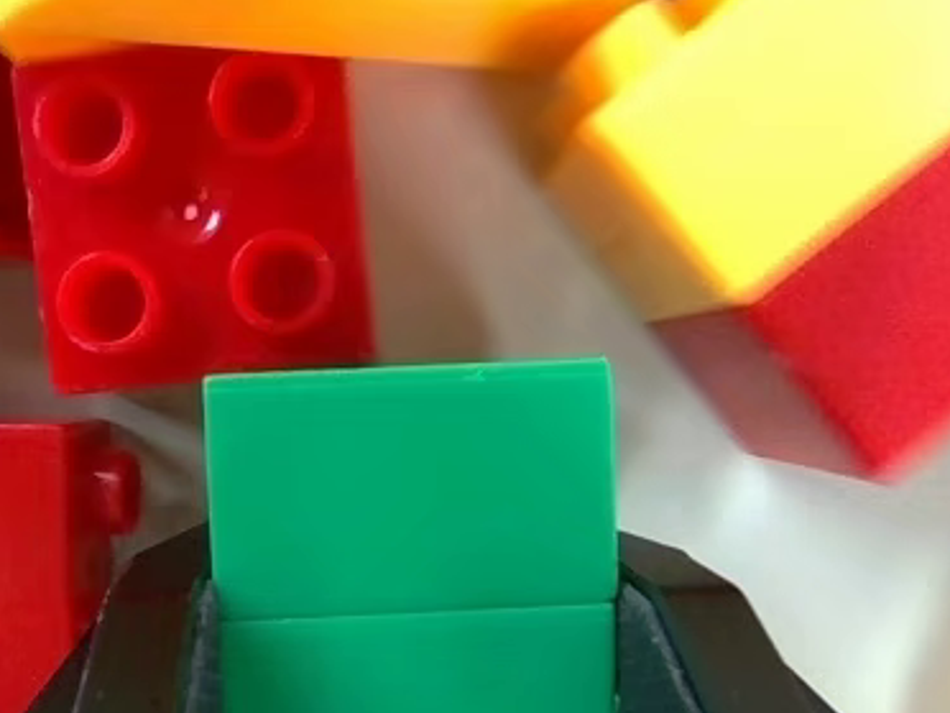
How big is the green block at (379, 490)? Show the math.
Real size: about 3.2 cm
Endpoints: (211, 498), (614, 480)
Apparent size = sqrt((614 - 211)^2 + (498 - 480)^2) = 403 px
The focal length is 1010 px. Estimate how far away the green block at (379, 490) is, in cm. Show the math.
Depth = focal length * real size / apparent size = 1010 * 3.2 / 403 = 8.0 cm
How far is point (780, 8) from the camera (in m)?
0.08
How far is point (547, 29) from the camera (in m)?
0.09
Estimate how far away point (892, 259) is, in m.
0.08
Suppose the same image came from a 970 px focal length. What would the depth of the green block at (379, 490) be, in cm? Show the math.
Depth = focal length * real size / apparent size = 970 * 3.2 / 403 = 7.7 cm
